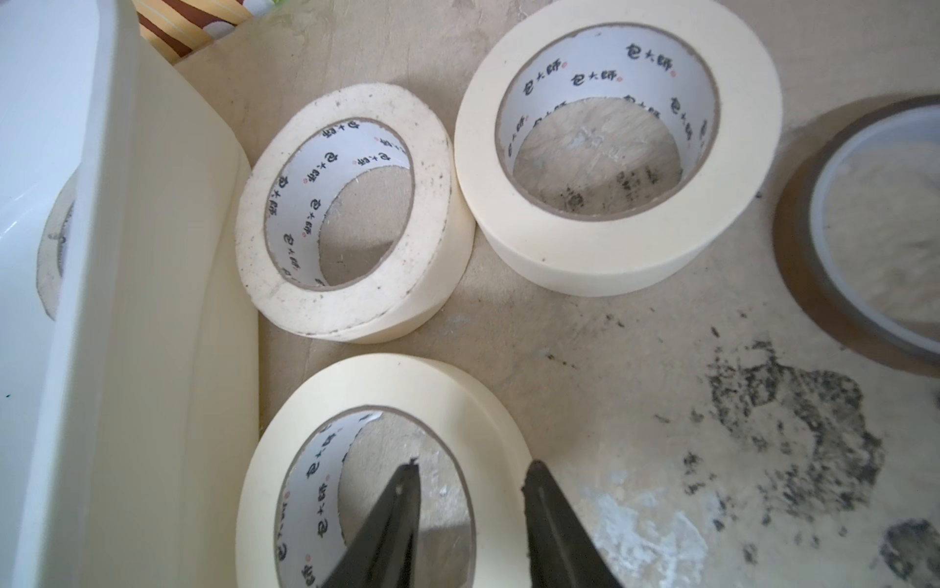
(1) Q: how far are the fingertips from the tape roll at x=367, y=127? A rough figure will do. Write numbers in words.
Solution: one hundred fifty-two millimetres
